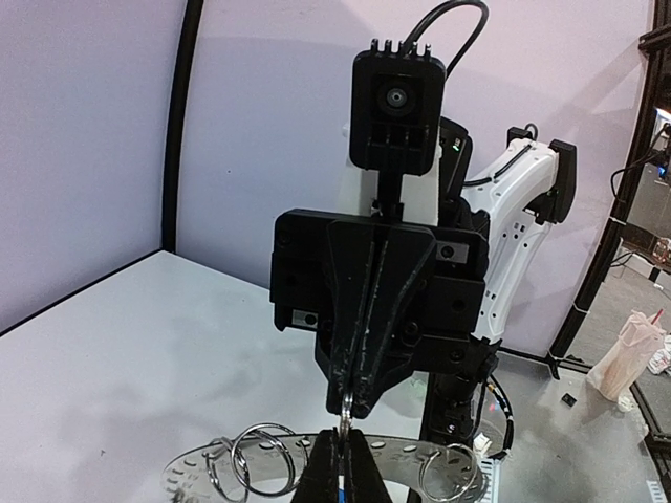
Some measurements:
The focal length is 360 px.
Q: Camera distance of the spot at (246, 93)? (Unit: centimetres) Round it.
A: 73 cm or so.
Q: Please tell me the depth of the spot at (96, 358) as seen from the camera. (Unit: centimetres) Round it.
A: It's roughly 48 cm from the lens.
Q: How far does the camera sit from the spot at (384, 103)? (Unit: centimetres) Round it.
A: I'd say 13 cm.
Q: Which is further into the scene, the spot at (72, 60) or the spot at (523, 289)?
A: The spot at (523, 289) is further.
